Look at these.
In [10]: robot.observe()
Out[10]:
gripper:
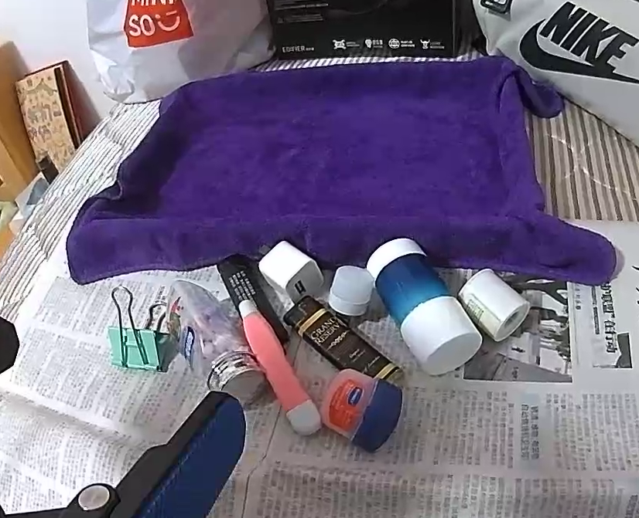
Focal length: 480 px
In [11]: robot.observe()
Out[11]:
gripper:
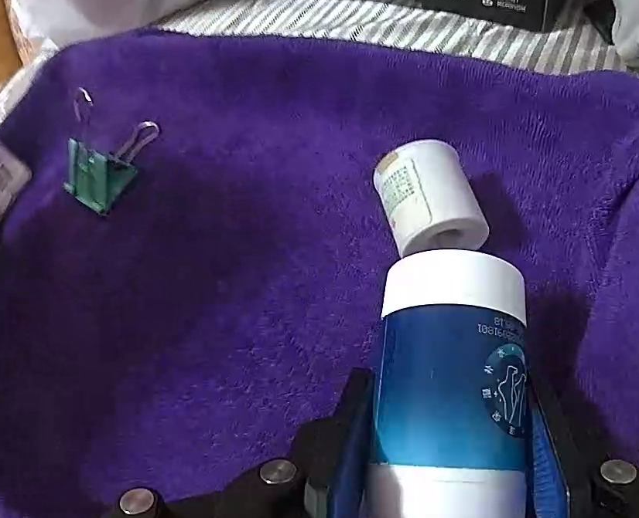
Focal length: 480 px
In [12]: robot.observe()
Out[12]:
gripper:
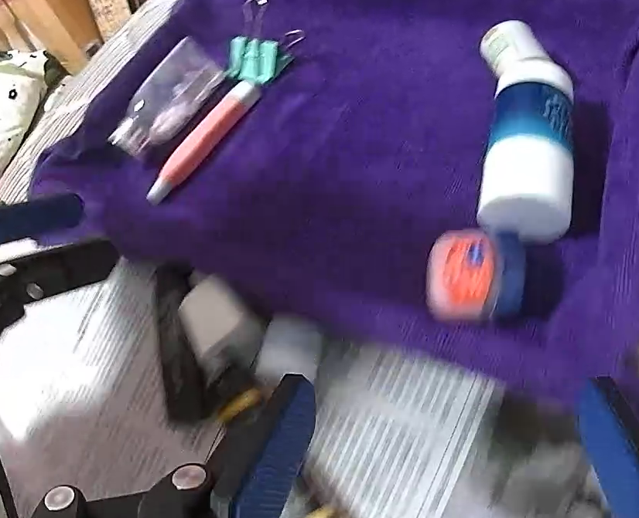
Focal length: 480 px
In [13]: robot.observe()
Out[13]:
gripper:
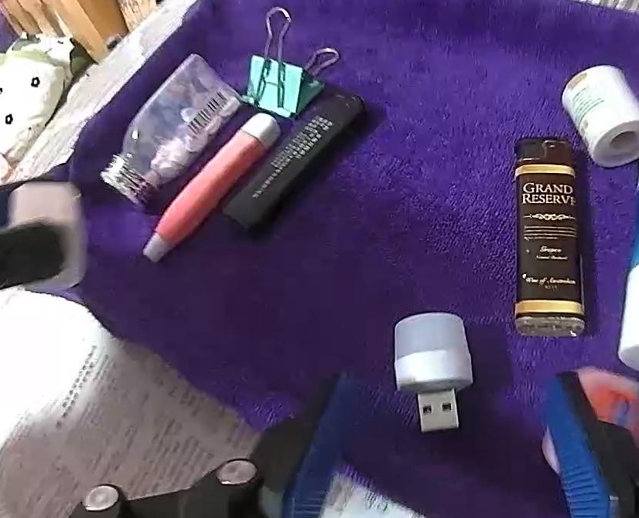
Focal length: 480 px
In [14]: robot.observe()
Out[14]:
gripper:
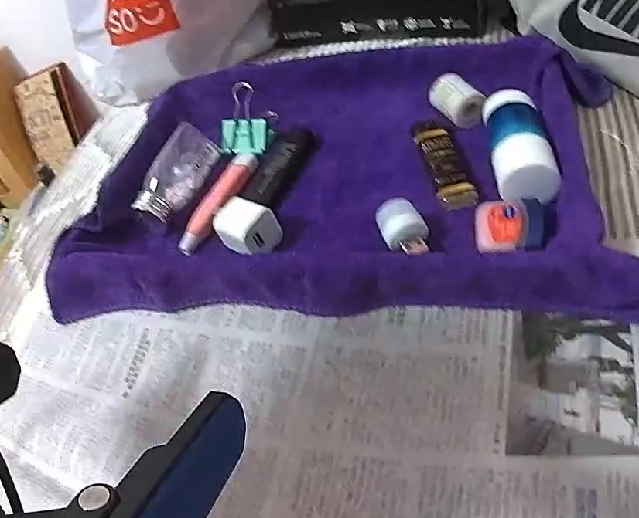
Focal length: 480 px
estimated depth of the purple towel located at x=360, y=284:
23.1 cm.
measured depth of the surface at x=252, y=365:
25.2 cm.
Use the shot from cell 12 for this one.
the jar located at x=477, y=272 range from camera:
16.1 cm.
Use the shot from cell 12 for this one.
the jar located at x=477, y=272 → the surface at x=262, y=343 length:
8.7 cm.
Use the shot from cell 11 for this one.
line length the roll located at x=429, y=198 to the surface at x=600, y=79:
7.5 cm.
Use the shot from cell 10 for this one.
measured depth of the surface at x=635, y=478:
17.5 cm.
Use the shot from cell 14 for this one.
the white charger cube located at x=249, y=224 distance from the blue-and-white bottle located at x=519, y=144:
15.8 cm.
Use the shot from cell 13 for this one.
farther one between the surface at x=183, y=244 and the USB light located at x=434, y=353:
The surface at x=183, y=244.
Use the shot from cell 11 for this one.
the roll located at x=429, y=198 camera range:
13.4 cm.
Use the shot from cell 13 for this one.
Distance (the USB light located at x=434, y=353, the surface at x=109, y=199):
21.3 cm.
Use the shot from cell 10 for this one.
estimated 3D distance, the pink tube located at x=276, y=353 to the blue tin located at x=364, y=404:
6.1 cm.
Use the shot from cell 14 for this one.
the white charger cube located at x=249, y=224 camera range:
27.2 cm.
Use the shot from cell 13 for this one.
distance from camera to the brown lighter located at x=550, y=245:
14.5 cm.
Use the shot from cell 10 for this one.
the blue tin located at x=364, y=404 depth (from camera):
22.4 cm.
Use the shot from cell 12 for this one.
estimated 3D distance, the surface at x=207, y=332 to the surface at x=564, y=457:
14.4 cm.
